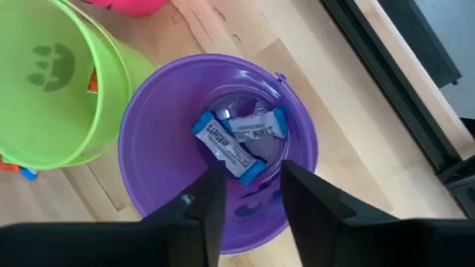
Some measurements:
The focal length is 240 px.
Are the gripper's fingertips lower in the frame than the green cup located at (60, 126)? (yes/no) Yes.
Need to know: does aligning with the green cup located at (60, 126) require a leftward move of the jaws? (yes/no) yes
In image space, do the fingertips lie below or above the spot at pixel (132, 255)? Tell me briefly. In the frame, the fingertips are above the spot at pixel (132, 255).
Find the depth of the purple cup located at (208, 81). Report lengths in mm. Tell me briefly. About 227 mm.
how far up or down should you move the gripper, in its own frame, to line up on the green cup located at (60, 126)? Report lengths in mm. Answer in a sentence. It's 34 mm down in the gripper's frame.
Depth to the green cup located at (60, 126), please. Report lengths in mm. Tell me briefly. About 274 mm from the camera.
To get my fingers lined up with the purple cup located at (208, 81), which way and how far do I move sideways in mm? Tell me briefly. From here, 36 mm to the left.
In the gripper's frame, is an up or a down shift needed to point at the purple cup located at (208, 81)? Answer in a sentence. Move up.
